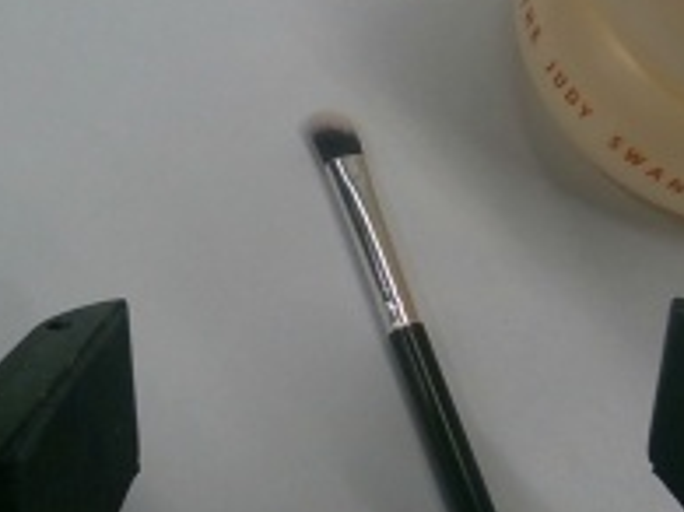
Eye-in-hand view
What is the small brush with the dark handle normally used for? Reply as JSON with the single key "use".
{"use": "applying makeup"}
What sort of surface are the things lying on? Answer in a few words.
A plain, pale whitish surface
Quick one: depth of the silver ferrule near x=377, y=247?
Around 16.4 centimetres.
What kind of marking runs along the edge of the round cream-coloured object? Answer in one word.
Lettering
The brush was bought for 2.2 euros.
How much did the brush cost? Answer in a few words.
2.2 euros
